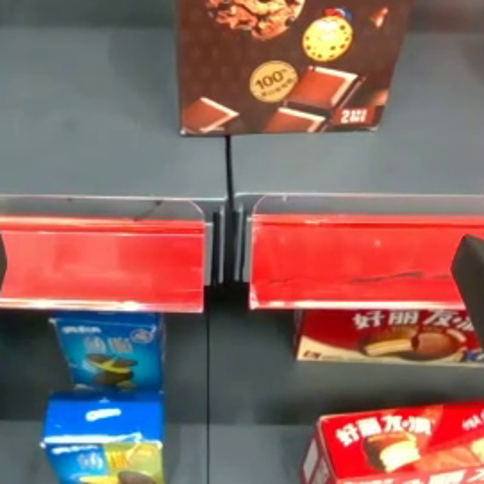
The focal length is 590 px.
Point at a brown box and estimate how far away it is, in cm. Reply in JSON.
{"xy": [292, 11], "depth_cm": 21.9}
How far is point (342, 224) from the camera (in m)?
0.231
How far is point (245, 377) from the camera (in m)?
0.634
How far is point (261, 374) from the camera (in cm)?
63.7
